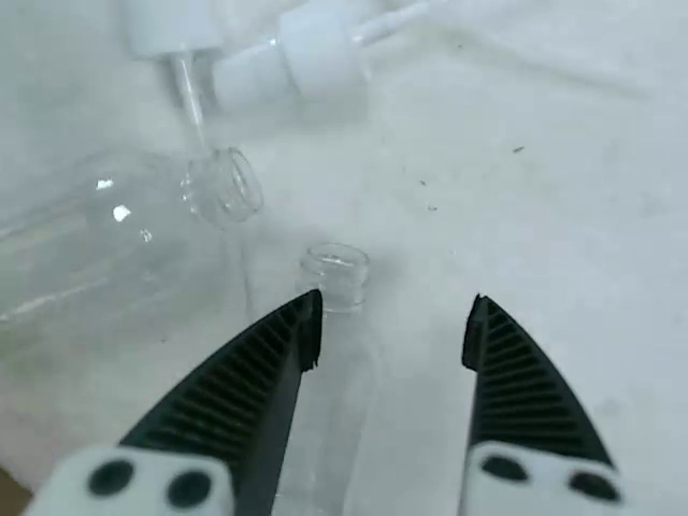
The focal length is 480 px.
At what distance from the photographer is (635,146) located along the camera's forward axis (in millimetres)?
146

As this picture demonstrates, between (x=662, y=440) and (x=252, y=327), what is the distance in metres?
0.160

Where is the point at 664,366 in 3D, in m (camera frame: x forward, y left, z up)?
(0.169, -0.109, -0.037)

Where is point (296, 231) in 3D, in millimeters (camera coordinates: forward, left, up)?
(156, 18, 9)

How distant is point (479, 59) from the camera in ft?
0.452

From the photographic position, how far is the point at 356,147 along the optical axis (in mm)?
147

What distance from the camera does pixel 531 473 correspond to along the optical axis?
0.073 meters

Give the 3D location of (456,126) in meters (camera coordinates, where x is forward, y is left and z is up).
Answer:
(0.144, -0.031, 0.039)

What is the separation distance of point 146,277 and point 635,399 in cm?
17.6

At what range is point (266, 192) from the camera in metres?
0.152

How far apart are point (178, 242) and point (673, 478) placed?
0.662 ft

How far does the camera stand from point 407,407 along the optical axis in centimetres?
17.8

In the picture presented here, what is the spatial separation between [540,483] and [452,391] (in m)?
0.105

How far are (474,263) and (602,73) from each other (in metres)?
0.066

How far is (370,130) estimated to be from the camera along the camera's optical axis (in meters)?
0.145

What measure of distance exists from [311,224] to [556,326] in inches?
3.52

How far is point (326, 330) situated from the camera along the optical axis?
0.169 meters

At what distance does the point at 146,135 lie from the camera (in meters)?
0.148
